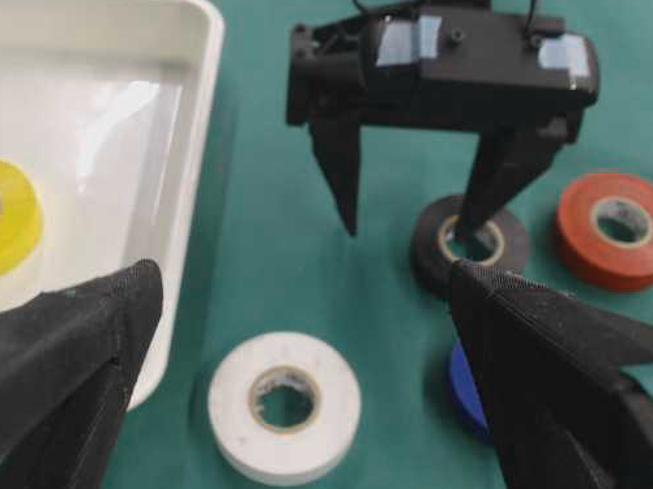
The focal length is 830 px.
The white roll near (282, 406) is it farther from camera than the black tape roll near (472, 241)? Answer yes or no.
No
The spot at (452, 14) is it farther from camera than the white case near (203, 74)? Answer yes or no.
No
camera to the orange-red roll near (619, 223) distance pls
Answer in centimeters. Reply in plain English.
From where the picture was taken, the orange-red roll near (619, 223) is about 50.3 centimeters away.
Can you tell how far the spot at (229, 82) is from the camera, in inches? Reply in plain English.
Measured from the camera, the spot at (229, 82) is 21.7 inches away.
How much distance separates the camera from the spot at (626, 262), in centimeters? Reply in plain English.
In camera coordinates, the spot at (626, 262) has a depth of 47.2 centimeters.
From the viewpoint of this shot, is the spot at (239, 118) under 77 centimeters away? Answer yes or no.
Yes
